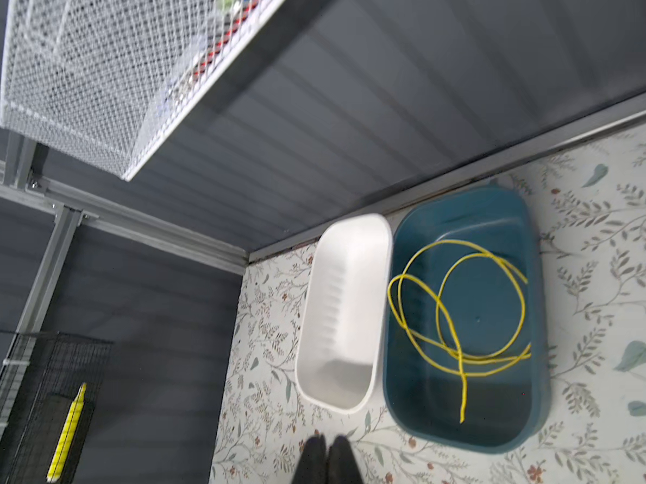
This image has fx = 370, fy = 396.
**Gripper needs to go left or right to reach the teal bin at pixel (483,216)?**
right

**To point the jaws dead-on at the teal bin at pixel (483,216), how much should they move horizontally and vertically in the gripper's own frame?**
right 7.4 inches, then down 3.0 inches

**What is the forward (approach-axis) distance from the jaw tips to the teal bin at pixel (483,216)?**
about 13.3 inches

